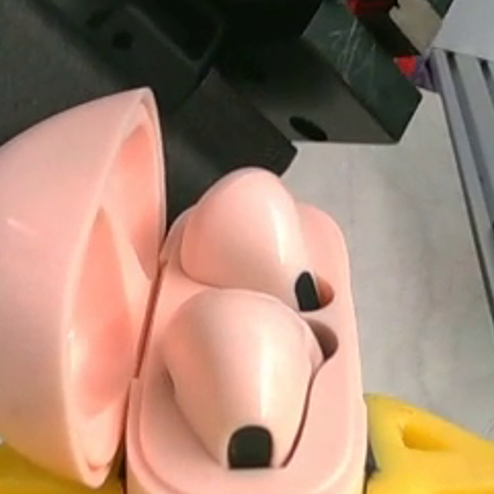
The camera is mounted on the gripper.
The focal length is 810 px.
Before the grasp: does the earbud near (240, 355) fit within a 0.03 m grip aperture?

yep

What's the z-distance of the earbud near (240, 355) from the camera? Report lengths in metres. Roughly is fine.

0.06

